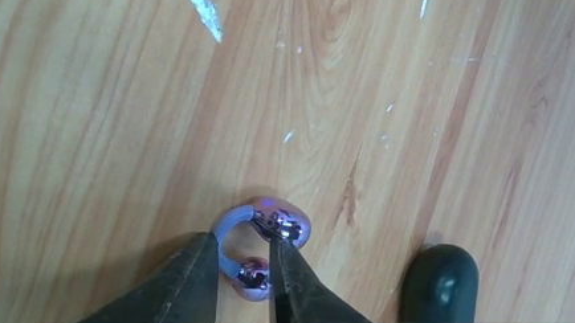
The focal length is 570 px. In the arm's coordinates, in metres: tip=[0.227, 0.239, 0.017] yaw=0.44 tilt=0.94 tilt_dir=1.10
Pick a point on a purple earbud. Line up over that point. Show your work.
Purple earbud: at (273, 216)
Going straight down, the gripper lands at: (218, 240)
Error right in the image: about 0.017 m
Error up in the image: about 0.003 m
Image right, in the arm's axes = (cos(yaw), sin(yaw)) = (cos(0.44), sin(0.44)) = (0.905, 0.426)
Image up, in the arm's axes = (-sin(yaw), cos(yaw)) = (-0.426, 0.905)
Move = error right * image right + error up * image up = 0.017 * (0.905, 0.426) + 0.003 * (-0.426, 0.905) = (0.014, 0.010) m
Goal = tip + move = (0.227, 0.239) + (0.014, 0.010) = (0.241, 0.249) m
Length of the move = sqrt(0.014^2 + 0.010^2) = 0.017 m
Already lined up (within 0.02 m)? 0.017 < 0.02, so yes
